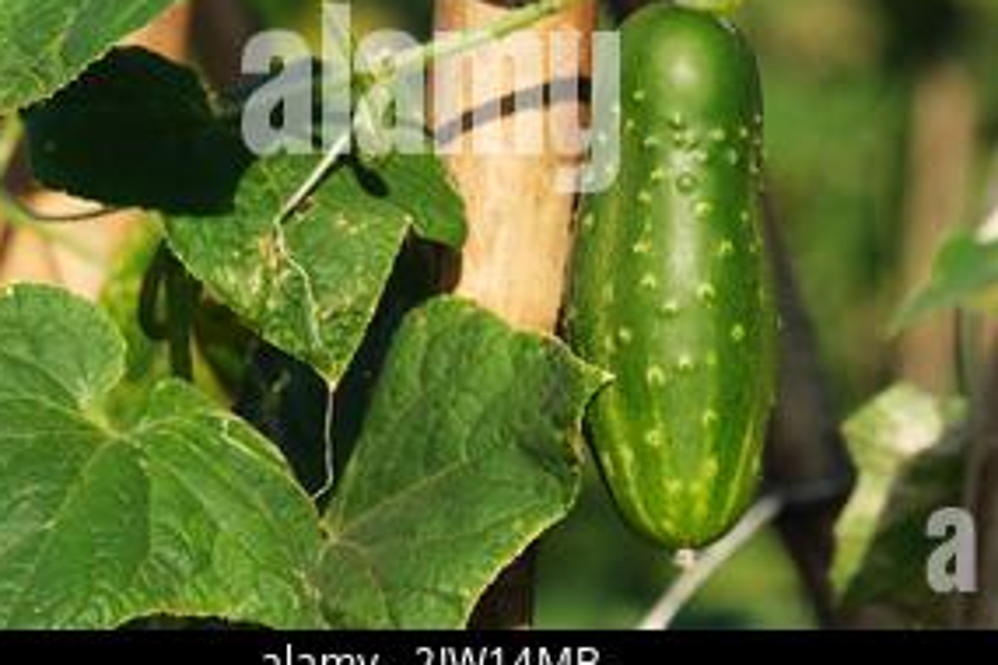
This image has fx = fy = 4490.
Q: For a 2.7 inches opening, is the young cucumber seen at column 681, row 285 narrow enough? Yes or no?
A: yes
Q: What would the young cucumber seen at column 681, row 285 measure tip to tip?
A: That's around 4.6 inches.
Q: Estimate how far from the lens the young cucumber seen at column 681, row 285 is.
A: The depth is 38.8 inches.
